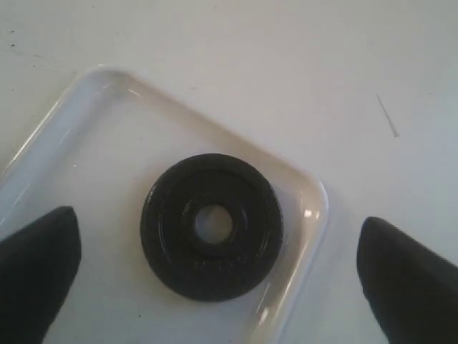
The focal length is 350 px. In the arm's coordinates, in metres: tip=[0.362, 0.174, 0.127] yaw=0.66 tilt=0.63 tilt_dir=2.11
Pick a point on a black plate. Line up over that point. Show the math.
Black plate: pixel (211, 226)
Going straight down, the gripper lands at: (207, 253)
Error right in the picture ≈ 0.002 m
Error up in the picture ≈ 0.017 m
Picture right, in the arm's axes = (cos(yaw), sin(yaw)) = (cos(0.66), sin(0.66)) = (0.790, 0.613)
Picture up, in the arm's axes = (-sin(yaw), cos(yaw)) = (-0.613, 0.790)
Move = error right × picture right + error up × picture up = 0.002 × (0.790, 0.613) + 0.017 × (-0.613, 0.790) = (-0.009, 0.015) m
New position = tip + move = (0.362, 0.174) + (-0.009, 0.015) = (0.353, 0.189) m
Distance to move = √((-0.009)² + 0.015²) = 0.017 m
Lined up to begin with (within 0.02 m)? 0.017 < 0.02, so yes
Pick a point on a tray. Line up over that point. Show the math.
Tray: pixel (108, 143)
Going straight down, the gripper lands at: (207, 253)
Error right in the picture ≈ -0.071 m
Error up in the picture ≈ 0.073 m
Picture right, in the arm's axes = (cos(yaw), sin(yaw)) = (cos(0.66), sin(0.66)) = (0.790, 0.613)
Picture up, in the arm's axes = (-sin(yaw), cos(yaw)) = (-0.613, 0.790)
Move = error right × picture right + error up × picture up = -0.071 × (0.790, 0.613) + 0.073 × (-0.613, 0.790) = (-0.101, 0.014) m
New position = tip + move = (0.362, 0.174) + (-0.101, 0.014) = (0.261, 0.188) m
Distance to move = √((-0.101)² + 0.014²) = 0.102 m
Lined up to begin with (within 0.02 m)? 0.102 ≥ 0.02, so no
